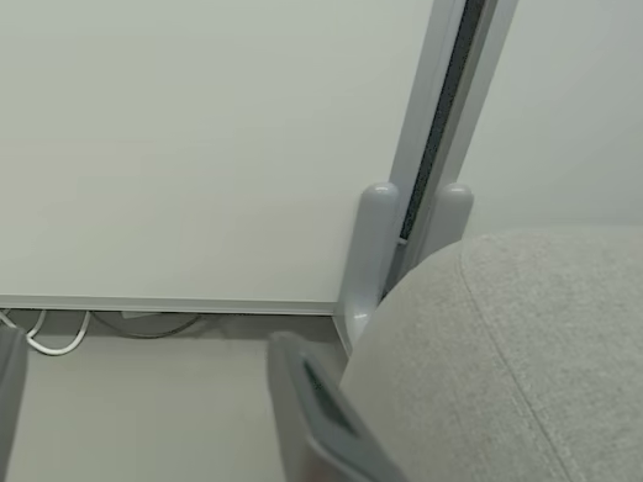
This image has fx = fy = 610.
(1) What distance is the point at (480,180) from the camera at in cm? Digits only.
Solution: 73.0
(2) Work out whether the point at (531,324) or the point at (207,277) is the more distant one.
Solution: point at (207,277)
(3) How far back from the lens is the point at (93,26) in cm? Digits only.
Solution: 55.7
